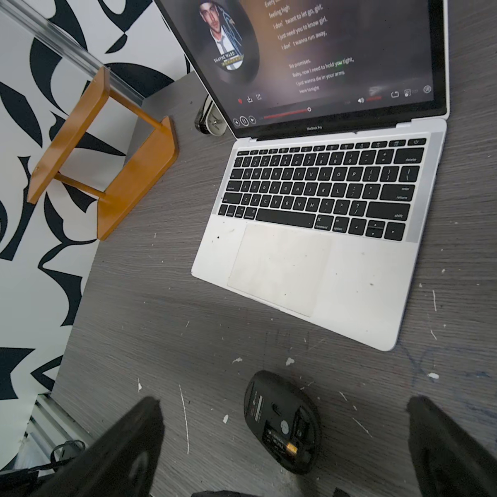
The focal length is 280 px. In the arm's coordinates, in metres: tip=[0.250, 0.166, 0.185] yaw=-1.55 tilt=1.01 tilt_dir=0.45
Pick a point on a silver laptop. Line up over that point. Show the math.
Silver laptop: pixel (324, 80)
Spot straight below the gripper: (407, 394)
Error right in the image ≈ -0.022 m
Error up in the image ≈ 0.281 m
Image right, in the arm's axes = (cos(yaw), sin(yaw)) = (cos(-1.55), sin(-1.55)) = (0.021, -1.000)
Image up, in the arm's axes = (-sin(yaw), cos(yaw)) = (1.000, 0.021)
Move = error right × image right + error up × image up = -0.022 × (0.021, -1.000) + 0.281 × (1.000, 0.021) = (0.281, 0.028) m
Goal = tip + move = (0.250, 0.166) + (0.281, 0.028) = (0.531, 0.194) m
Distance to move = √(0.281² + 0.028²) = 0.282 m
Lined up before the move (within 0.02 m)? 0.282 ≥ 0.02, so no
